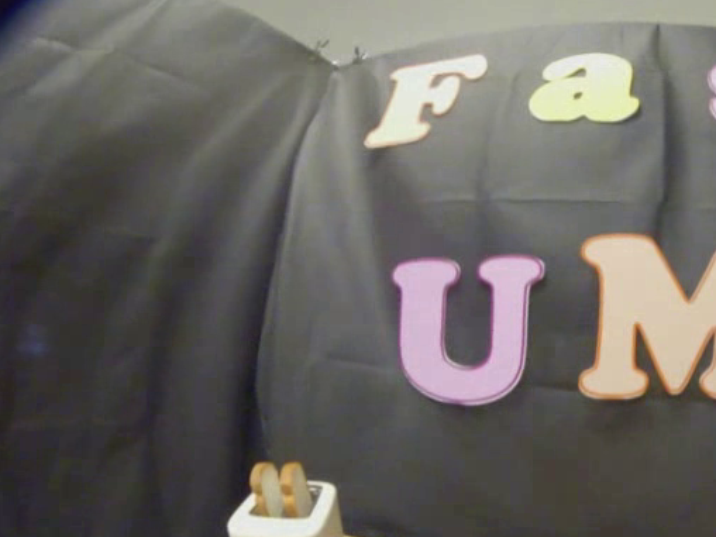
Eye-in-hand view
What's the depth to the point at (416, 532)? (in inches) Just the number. 32.2
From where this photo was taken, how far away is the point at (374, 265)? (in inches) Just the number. 41.1
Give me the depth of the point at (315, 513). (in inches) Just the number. 21.5
